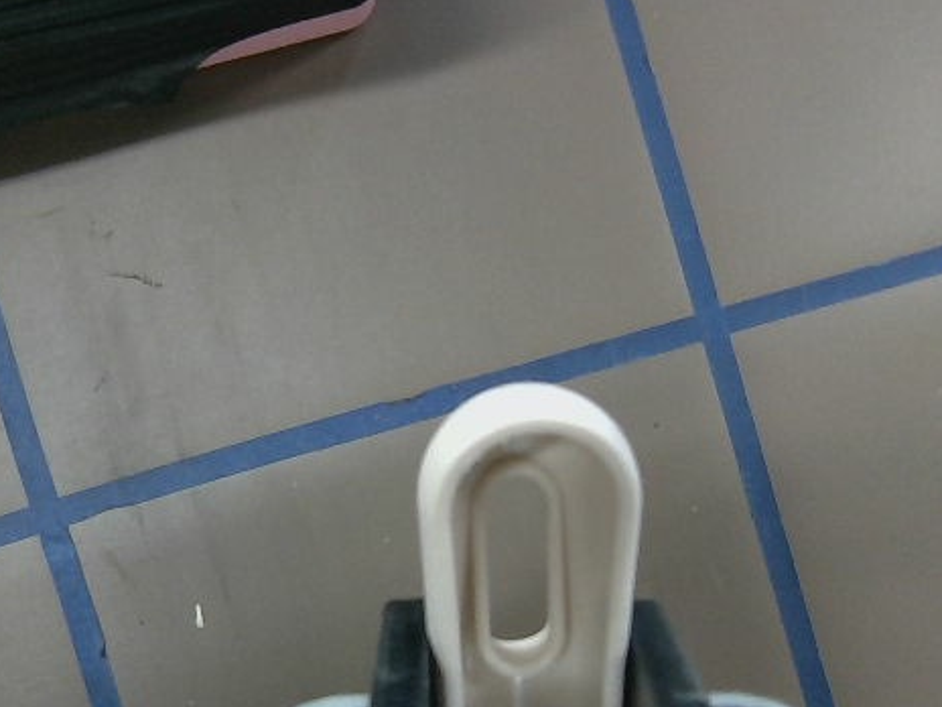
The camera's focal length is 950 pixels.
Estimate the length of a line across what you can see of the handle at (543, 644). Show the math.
Physical span ~ 2.9 cm
Edge pixels: (431, 644), (626, 644)
Span in the image = 626 - 431 = 195 px
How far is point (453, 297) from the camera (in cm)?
33.0
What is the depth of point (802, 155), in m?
0.34
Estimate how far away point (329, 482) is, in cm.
32.8
